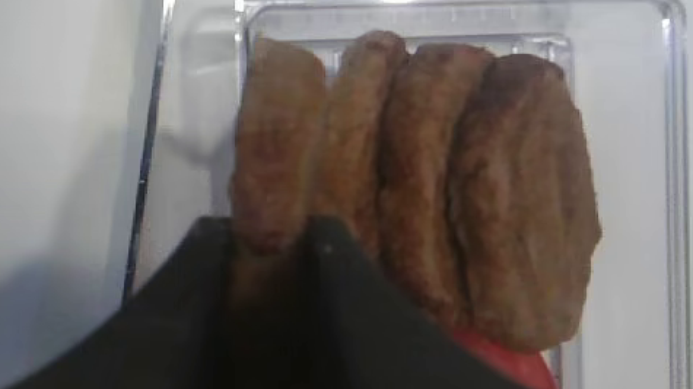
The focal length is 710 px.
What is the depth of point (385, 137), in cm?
19.2
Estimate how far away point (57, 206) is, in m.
0.24
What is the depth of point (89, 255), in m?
0.24
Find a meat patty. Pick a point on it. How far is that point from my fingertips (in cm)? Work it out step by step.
Where the fingertips would meet: at (268, 270), depth ≈ 12.2 cm
Meat patty: at (521, 190), depth ≈ 20.8 cm
Ahead = object depth - fingertip depth = 20.8 - 12.2 = 8.6 cm
Right of the fingertips ≈ 7.3 cm
Down from the fingertips ≈ -0.6 cm
Straight-line distance = √(ahead² + right² + down²) = √(8.6² + 7.3² + (-0.6)²) = 11.3 cm
